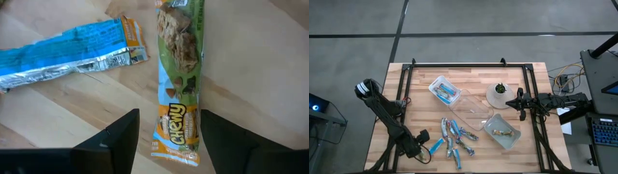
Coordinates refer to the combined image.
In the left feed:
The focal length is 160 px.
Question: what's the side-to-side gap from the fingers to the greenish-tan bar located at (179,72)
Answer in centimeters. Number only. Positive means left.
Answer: -0.7

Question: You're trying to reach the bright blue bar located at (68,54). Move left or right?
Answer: left

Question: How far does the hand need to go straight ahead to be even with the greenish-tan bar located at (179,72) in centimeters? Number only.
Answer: 1.6

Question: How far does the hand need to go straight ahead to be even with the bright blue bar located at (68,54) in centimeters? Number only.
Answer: 2.4

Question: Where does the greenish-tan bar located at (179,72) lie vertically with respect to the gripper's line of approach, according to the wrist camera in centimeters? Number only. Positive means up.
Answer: +2.7

